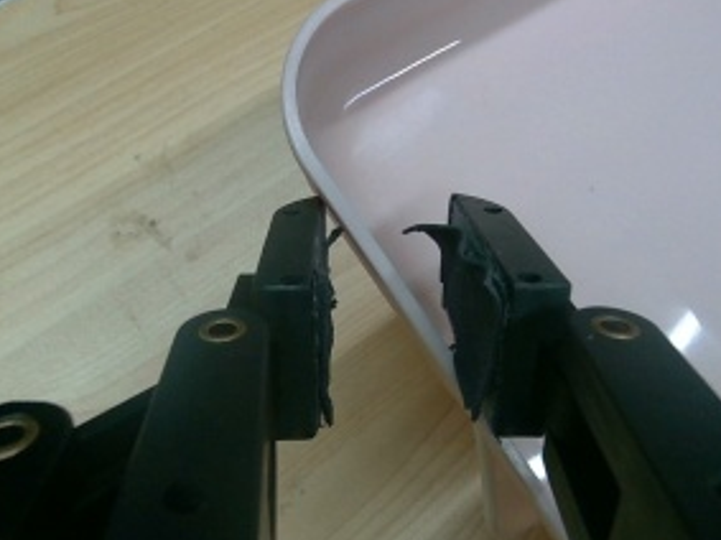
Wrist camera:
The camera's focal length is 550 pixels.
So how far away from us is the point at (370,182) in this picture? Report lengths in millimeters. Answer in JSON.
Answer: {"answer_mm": 126}
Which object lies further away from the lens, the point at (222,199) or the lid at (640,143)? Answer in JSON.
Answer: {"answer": "point at (222,199)"}
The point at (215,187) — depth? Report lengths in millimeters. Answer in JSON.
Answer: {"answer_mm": 227}
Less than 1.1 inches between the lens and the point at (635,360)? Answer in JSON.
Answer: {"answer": false}
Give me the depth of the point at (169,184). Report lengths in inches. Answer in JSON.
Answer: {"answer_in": 8.9}
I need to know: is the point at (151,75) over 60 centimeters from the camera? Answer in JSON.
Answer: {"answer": false}
